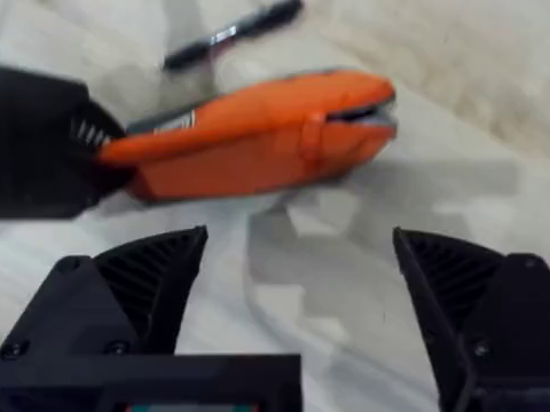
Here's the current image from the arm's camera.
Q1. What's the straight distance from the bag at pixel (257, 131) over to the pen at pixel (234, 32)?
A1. About 13.2 centimetres.

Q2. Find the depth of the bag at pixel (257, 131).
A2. Somewhere near 27.6 centimetres.

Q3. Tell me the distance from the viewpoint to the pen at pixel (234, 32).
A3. 36.0 centimetres.

